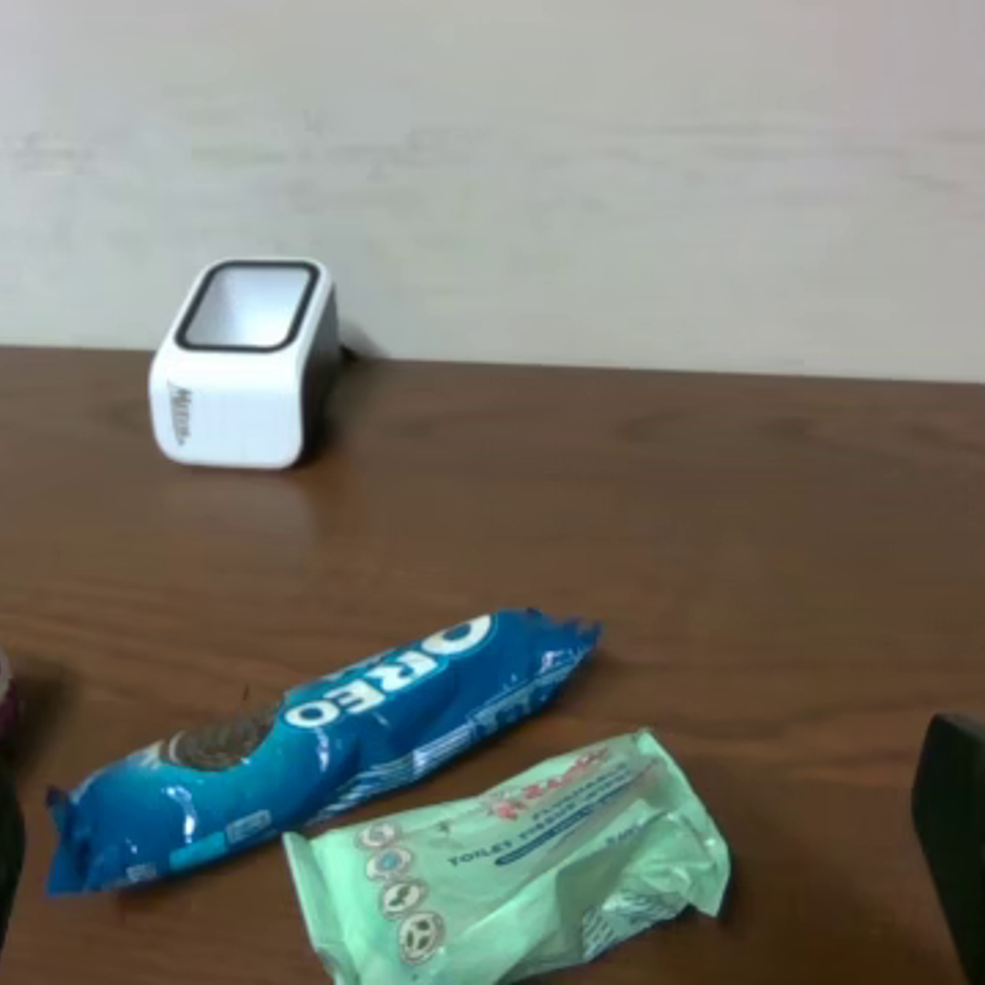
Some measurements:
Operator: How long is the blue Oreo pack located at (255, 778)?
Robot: 7.5 inches.
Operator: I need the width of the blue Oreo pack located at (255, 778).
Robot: 1.6 inches.
